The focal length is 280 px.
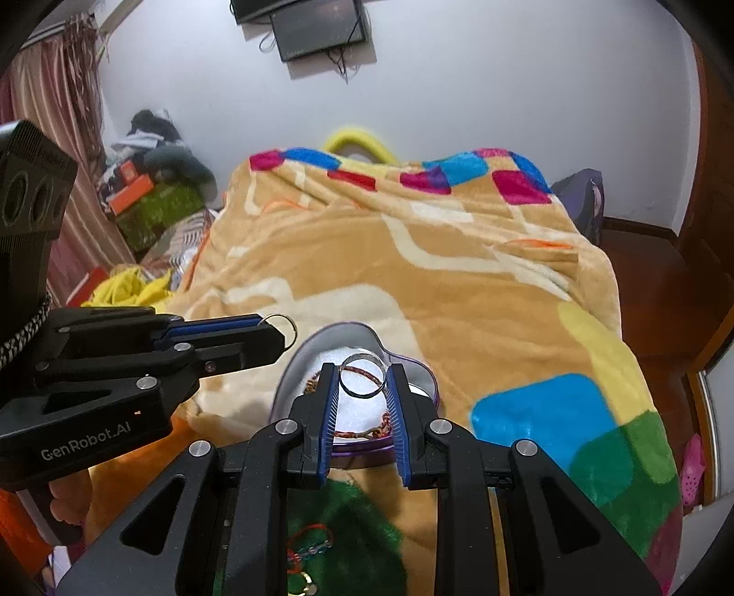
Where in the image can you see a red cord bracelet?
(309, 545)

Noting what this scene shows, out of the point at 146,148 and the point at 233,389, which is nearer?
the point at 233,389

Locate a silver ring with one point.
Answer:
[362, 373]

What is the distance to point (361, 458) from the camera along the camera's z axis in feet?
0.472

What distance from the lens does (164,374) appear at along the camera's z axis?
76 mm

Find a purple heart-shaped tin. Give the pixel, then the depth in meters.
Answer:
[415,362], 0.170 meters

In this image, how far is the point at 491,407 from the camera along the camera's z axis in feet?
0.531

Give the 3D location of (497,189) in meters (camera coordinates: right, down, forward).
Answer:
(0.287, -0.237, 0.501)

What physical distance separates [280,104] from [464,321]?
1.436 metres

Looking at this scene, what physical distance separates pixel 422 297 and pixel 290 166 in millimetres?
475

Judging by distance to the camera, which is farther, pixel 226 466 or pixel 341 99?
pixel 341 99

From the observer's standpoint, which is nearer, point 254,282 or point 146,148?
point 254,282

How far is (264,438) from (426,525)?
0.109 m

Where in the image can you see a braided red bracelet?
(358, 433)

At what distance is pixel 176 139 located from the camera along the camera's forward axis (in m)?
1.259

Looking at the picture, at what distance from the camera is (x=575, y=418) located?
0.444 ft

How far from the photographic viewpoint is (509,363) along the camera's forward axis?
179mm

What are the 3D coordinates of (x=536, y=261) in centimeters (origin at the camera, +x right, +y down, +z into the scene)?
(23.2, -5.5, 31.3)

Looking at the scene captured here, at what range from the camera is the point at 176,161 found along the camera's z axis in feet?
4.078

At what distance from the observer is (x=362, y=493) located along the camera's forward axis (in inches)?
5.20

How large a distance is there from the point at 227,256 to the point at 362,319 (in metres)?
0.352
